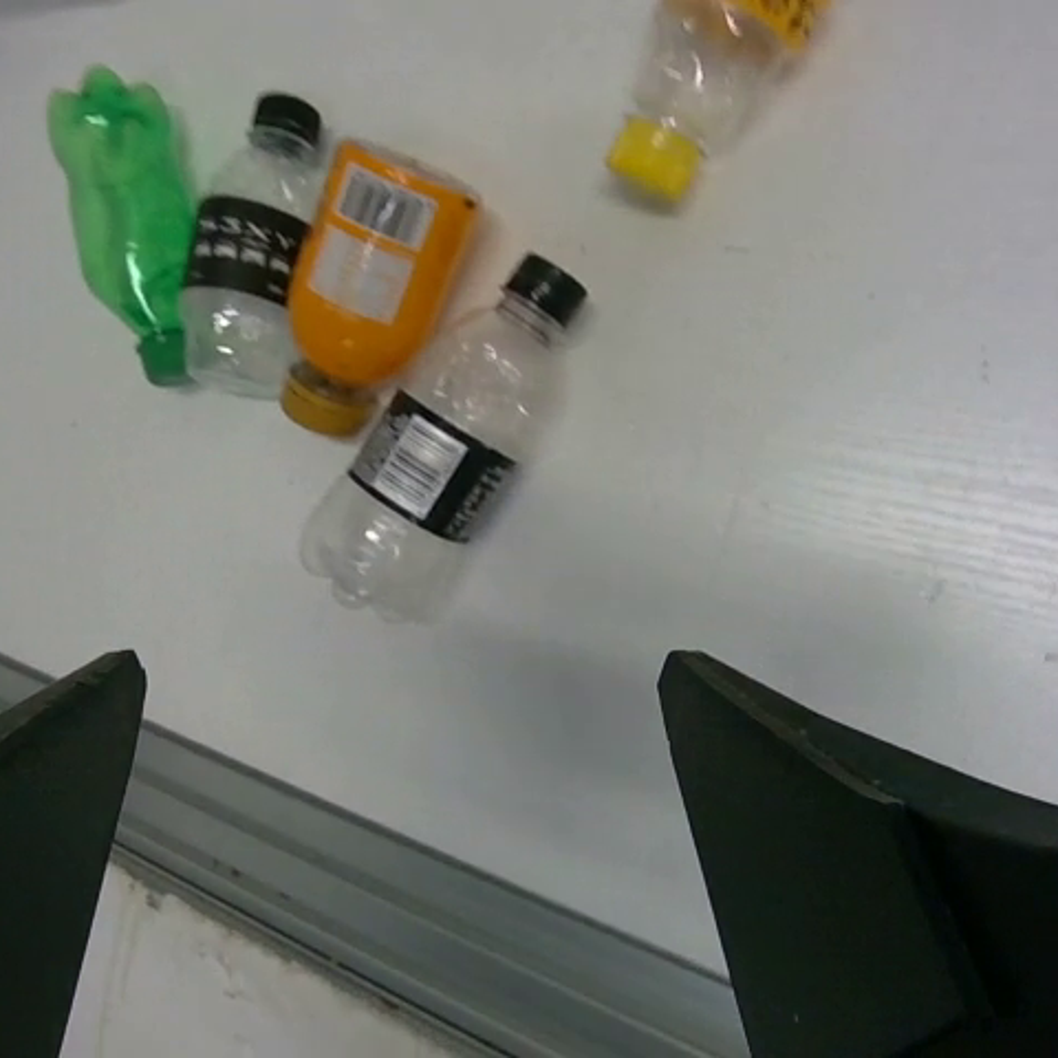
narrower than 3.6 inches, the dark label located at (430,472)? Write 1 for yes and 0 for no. 1
narrower than 4 inches, the orange bottle located at (395,221)? Write 1 for yes and 0 for no. 1
Longest visible extent of the dark label located at (430,472) (inches)? Just the number. 2.2
